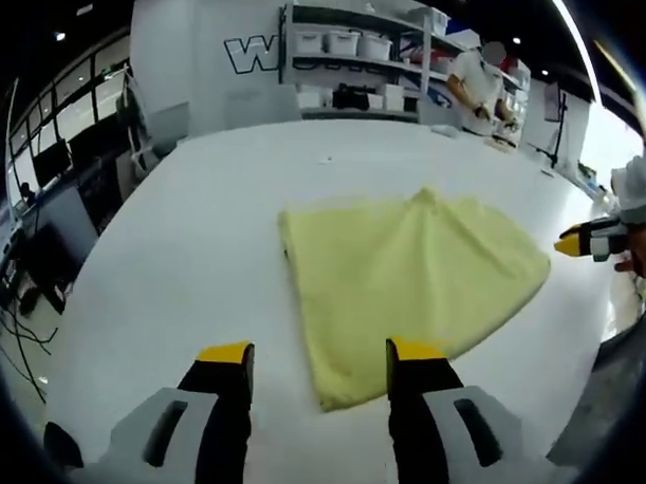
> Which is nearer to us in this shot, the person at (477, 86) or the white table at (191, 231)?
the white table
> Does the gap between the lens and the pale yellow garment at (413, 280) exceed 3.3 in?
yes
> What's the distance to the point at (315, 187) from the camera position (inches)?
14.0 in
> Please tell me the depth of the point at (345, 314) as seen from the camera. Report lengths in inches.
6.9 in
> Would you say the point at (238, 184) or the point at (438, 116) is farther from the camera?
the point at (438, 116)
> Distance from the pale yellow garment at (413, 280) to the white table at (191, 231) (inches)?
10.8 in
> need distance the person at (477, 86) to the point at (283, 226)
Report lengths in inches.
67.3 in
